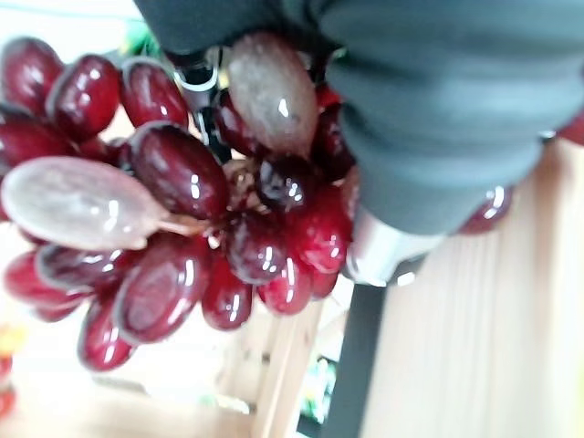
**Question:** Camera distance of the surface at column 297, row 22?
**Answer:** About 6.0 cm from the camera.

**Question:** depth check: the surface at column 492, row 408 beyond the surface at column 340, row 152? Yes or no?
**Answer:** yes

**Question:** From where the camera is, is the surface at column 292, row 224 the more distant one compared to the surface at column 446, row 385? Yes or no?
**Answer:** no

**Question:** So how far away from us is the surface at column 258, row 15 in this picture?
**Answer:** It's 6.1 cm away.

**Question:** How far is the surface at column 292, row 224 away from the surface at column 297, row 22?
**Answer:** I get 4.6 cm.

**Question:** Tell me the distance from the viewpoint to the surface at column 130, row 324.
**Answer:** It's about 7.2 cm away.

